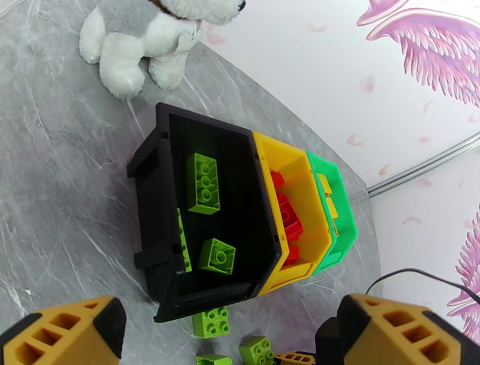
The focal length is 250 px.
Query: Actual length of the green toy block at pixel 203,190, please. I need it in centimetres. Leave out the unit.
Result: 6.9
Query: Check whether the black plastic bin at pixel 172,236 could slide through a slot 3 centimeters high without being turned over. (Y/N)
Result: N.
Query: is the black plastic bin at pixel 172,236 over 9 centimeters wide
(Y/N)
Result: Y.
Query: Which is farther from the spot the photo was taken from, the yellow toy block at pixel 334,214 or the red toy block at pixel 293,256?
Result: yellow toy block
